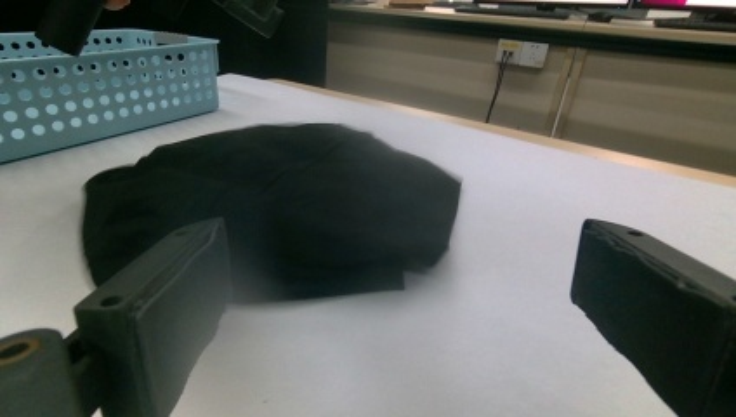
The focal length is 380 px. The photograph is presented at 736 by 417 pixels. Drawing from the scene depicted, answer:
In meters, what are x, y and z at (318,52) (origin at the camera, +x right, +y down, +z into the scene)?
(-0.174, -0.553, 1.345)

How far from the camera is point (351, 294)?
0.21m

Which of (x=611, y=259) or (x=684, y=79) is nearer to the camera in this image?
(x=611, y=259)

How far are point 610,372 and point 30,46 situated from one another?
662mm

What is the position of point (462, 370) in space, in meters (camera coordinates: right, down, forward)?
(0.044, 0.075, 0.173)

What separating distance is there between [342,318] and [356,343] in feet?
0.06

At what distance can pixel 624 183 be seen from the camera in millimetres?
351

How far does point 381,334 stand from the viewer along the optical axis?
0.620ft

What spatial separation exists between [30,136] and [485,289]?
0.40m

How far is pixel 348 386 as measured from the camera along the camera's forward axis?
16.4cm

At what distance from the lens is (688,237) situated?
275 millimetres

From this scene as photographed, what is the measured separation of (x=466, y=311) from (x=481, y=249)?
61 millimetres

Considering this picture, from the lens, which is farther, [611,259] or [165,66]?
[165,66]

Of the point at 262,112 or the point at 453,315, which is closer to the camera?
the point at 453,315

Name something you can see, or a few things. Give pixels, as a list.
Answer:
- cloth (278, 200)

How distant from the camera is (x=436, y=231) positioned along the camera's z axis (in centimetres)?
25.6

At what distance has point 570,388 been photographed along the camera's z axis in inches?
6.59

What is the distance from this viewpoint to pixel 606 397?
0.539ft
